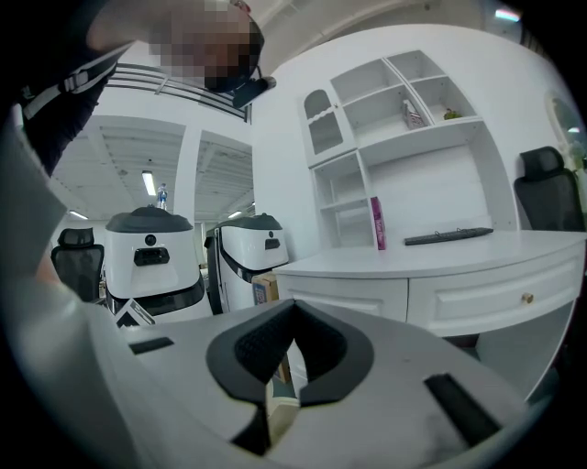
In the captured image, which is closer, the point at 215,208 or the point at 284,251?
the point at 284,251

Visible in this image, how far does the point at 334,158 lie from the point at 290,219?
79.6cm

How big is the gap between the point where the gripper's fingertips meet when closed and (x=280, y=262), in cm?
104.1

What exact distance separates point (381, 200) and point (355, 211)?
7.41 inches

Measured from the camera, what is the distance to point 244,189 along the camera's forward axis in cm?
411.4

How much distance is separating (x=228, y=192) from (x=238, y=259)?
3.986m

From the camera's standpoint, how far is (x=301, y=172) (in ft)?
4.170

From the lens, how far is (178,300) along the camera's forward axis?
1.716ft

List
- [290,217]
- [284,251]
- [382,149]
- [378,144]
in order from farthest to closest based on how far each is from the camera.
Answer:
1. [290,217]
2. [284,251]
3. [382,149]
4. [378,144]

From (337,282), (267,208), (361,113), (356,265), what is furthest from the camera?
(267,208)

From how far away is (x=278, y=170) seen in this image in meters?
1.503

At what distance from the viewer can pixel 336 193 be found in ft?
3.359

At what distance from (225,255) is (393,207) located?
121.3 centimetres

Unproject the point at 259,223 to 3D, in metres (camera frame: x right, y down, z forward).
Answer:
(-0.263, -0.048, 1.038)

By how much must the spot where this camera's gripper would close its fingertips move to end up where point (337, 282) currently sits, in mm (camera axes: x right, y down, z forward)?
(117, 79, 221)

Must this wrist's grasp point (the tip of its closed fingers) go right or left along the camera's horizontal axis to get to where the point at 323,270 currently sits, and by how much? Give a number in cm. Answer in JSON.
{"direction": "right", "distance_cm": 8.6}

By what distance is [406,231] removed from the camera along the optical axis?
0.706m

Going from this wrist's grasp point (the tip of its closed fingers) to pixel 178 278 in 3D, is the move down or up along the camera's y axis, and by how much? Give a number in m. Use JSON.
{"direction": "down", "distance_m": 0.191}

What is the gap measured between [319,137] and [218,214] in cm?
647.6

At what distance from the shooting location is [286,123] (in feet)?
4.569

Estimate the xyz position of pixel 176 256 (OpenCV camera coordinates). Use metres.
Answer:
(-0.592, 0.131, 0.571)

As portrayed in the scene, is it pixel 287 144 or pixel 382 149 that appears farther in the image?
pixel 287 144

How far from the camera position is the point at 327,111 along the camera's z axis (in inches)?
26.84

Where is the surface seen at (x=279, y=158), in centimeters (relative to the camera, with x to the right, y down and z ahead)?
(-16.4, -83.6, 148.3)

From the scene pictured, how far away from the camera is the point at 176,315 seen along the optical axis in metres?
0.494

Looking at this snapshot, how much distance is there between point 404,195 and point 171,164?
12.069ft

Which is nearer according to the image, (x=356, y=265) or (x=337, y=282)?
(x=337, y=282)
